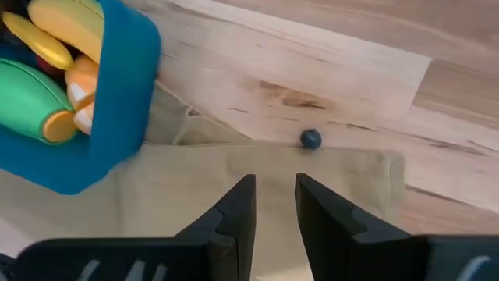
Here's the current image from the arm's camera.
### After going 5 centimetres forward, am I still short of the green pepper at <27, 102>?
Yes.

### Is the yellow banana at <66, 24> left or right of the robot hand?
left

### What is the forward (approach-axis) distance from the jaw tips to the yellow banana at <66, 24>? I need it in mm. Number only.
88

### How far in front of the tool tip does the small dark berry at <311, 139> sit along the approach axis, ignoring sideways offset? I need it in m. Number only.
0.075

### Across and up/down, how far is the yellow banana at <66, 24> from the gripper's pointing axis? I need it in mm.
left 137 / up 70

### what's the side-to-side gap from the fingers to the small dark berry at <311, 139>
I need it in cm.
right 3.0

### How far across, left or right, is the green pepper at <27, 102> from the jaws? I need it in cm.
left 17.4

